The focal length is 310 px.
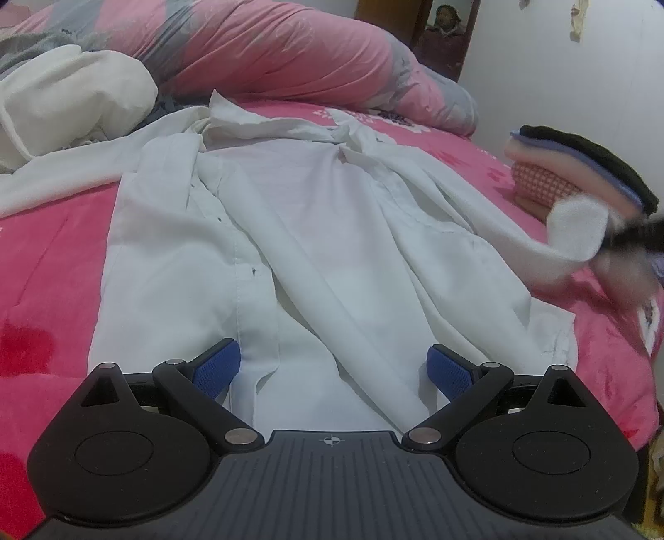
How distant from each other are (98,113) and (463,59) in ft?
7.166

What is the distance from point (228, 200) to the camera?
0.791 ft

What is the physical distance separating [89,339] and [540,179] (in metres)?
0.624

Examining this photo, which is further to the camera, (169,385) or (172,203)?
(172,203)

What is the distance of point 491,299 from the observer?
7.20 inches

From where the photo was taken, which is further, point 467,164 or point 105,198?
point 467,164

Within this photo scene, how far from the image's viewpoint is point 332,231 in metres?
0.251

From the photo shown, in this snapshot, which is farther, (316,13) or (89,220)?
(316,13)

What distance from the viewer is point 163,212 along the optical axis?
187mm

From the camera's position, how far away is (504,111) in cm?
140.5

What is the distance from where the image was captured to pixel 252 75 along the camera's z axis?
583 millimetres

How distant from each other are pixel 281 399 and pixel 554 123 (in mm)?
1709

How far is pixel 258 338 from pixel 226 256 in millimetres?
66

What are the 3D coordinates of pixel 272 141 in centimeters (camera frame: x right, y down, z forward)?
(-9.4, -20.1, 43.0)

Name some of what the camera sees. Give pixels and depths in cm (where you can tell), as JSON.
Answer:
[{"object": "white shirt", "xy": [315, 232], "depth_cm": 24.6}, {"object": "rolled pink-and-grey quilt", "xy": [265, 45], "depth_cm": 52.3}, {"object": "bed", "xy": [50, 266]}, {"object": "sleeve cuff", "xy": [574, 226]}]

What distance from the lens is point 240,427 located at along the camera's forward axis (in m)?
0.065

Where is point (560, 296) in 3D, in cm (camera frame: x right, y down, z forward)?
(22.1, 2.1, 24.8)

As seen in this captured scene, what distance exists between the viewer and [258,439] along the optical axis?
6.2 centimetres
